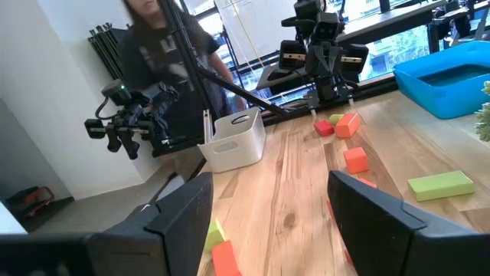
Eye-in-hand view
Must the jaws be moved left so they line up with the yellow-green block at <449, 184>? no
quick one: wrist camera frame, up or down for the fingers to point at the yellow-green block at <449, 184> down
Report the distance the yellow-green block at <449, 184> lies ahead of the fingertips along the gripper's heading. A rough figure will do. 164mm
